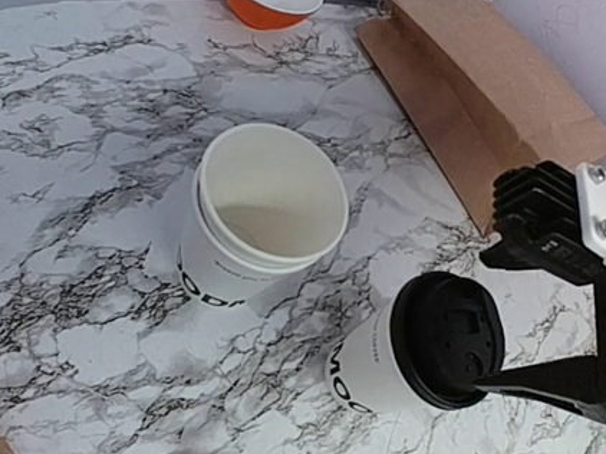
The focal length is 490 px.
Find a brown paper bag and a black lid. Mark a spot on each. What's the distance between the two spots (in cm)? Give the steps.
Brown paper bag: at (491, 108), depth ≈ 49.0 cm
Black lid: at (447, 328), depth ≈ 28.0 cm
Offset across the image ≈ 20.8 cm
Depth offset = 49.0 − 28.0 = 21.0 cm
Straight-line distance = √(offset across the image² + depth offset²) = √(20.8² + 21.0²) = 29.6 cm
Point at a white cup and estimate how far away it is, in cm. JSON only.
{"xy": [267, 213], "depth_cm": 33.4}
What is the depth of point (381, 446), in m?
0.363
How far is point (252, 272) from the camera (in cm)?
25.6
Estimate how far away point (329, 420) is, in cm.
35.1
